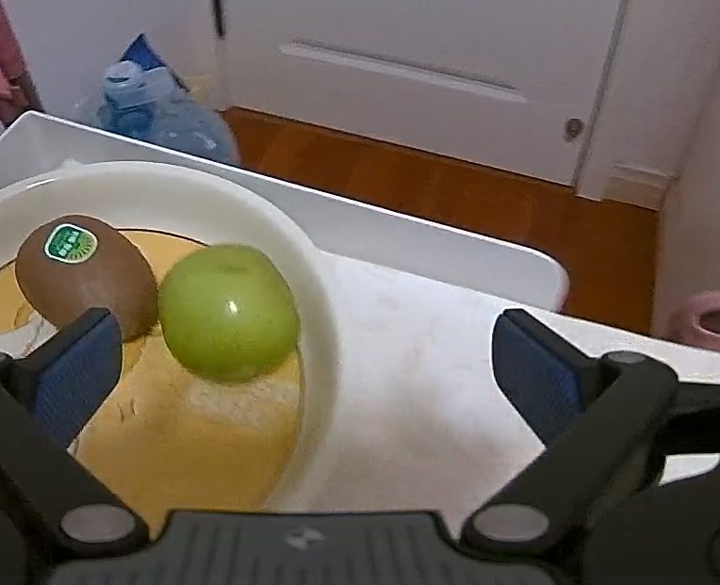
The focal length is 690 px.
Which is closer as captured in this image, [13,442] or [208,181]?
[13,442]

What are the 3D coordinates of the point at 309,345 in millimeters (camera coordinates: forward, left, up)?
(274, 19, -21)

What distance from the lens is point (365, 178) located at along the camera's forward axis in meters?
1.401

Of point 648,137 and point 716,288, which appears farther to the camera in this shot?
point 648,137

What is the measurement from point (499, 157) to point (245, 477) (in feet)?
4.004

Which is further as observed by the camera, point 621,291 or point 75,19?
point 621,291

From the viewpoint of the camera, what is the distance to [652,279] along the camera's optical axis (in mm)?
1262

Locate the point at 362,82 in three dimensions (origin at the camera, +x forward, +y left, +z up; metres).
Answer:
(1.340, -0.007, 0.411)

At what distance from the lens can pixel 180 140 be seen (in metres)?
0.869

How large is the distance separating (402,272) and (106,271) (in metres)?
0.126

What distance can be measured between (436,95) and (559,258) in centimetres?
39.0

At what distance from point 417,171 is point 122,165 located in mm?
1146

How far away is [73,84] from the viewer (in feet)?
3.408

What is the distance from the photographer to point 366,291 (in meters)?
0.308

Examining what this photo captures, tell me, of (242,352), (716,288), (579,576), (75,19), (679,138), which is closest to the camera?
(579,576)

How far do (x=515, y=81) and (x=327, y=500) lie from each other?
1105mm

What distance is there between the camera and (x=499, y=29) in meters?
1.140

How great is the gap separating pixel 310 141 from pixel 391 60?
0.276 m

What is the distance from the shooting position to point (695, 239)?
1045mm

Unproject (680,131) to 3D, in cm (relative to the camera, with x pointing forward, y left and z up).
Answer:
(118.8, -60.2, 27.4)

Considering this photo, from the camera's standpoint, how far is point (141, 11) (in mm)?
1151

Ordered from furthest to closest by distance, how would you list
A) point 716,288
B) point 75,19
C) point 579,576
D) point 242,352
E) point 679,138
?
point 679,138 > point 75,19 > point 716,288 > point 242,352 > point 579,576

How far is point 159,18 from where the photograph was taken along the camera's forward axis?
1210 mm
